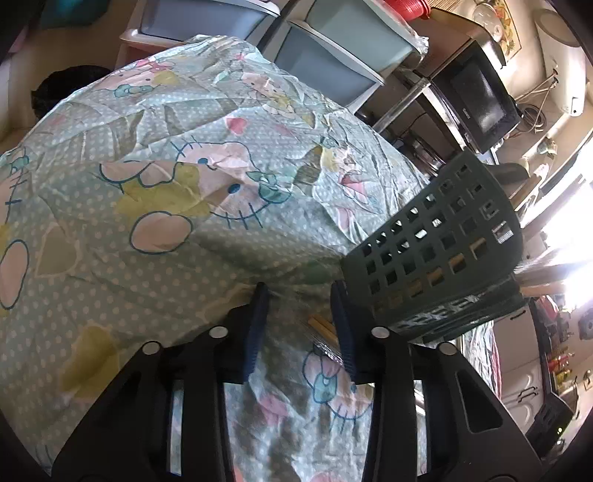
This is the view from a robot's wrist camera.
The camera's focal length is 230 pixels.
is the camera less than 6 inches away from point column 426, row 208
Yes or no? yes
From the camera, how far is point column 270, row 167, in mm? 177 millimeters, roughly.
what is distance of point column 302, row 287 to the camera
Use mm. Its depth is about 132 millimeters.
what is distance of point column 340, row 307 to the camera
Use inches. 4.0 inches.
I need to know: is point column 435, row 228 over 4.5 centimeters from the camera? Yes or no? yes
